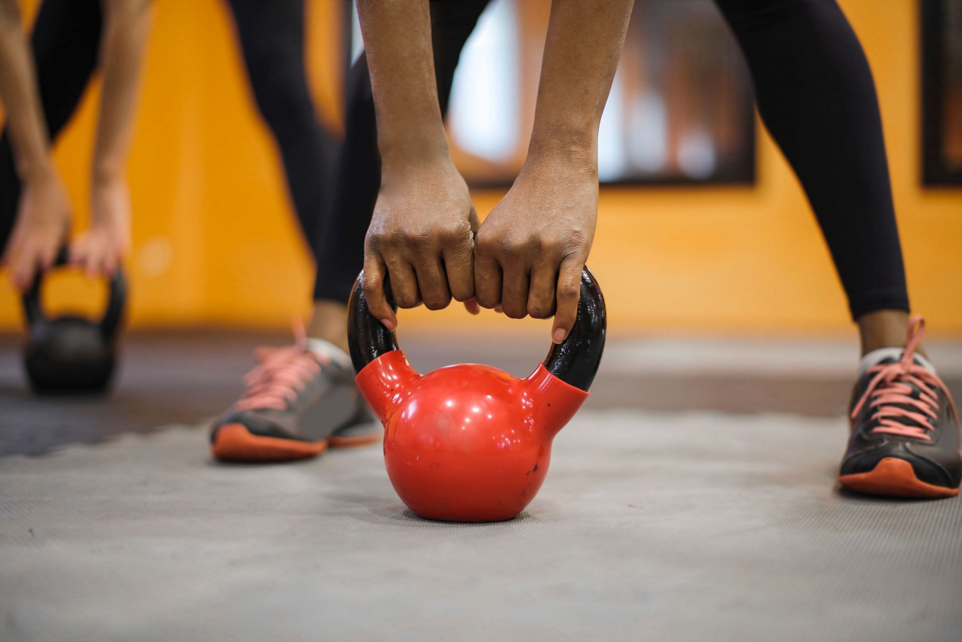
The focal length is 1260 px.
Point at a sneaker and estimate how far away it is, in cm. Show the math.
Pixel: (295, 408)
Opposite edges: (211, 437), (355, 387)
Apparent size = sqrt((355 - 211)**2 + (437 - 387)**2) = 152 px
True size ~ 14.1 cm
Depth = focal length * true size / apparent size = 1260 * 14.1 / 152 = 116.9 cm
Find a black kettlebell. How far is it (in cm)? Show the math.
Pixel: (71, 342)
Opposite edges: (46, 393), (117, 269)
Apparent size = sqrt((117 - 46)**2 + (393 - 269)**2) = 143 px
True size ~ 18.7 cm
Depth = focal length * true size / apparent size = 1260 * 18.7 / 143 = 164.8 cm
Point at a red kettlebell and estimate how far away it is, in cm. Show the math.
Pixel: (472, 416)
Opposite edges: (384, 435), (586, 391)
Apparent size = sqrt((586 - 384)**2 + (435 - 391)**2) = 207 px
True size ~ 14.9 cm
Depth = focal length * true size / apparent size = 1260 * 14.9 / 207 = 90.7 cm
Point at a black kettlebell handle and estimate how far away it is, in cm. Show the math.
Pixel: (557, 361)
Opposite edges: (347, 330), (603, 340)
Apparent size = sqrt((603 - 347)**2 + (340 - 330)**2) = 256 px
True size ~ 18.5 cm
Depth = focal length * true size / apparent size = 1260 * 18.5 / 256 = 91.1 cm
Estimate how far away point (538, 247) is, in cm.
87.0
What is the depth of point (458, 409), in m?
0.904
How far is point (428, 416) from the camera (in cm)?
90.7
